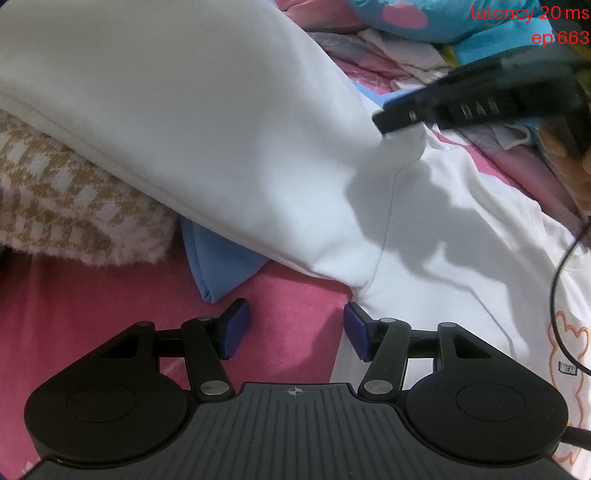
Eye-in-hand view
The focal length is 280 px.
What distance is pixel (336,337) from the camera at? 15.6 centimeters
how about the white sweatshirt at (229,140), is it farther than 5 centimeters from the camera yes
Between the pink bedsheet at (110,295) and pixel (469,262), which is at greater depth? pixel (469,262)
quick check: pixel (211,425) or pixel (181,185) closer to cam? pixel (211,425)
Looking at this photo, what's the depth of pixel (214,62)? 9.0 centimeters
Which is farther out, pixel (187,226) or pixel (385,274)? pixel (385,274)
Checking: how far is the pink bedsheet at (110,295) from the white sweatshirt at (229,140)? 11.6 centimeters
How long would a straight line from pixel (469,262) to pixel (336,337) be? 13.2 centimeters
